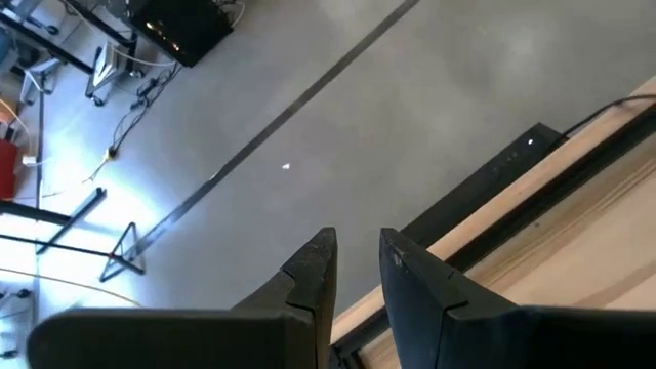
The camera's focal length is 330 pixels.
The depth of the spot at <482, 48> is 1.5 metres.
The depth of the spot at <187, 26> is 2.4 metres.
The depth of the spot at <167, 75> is 2.7 metres.
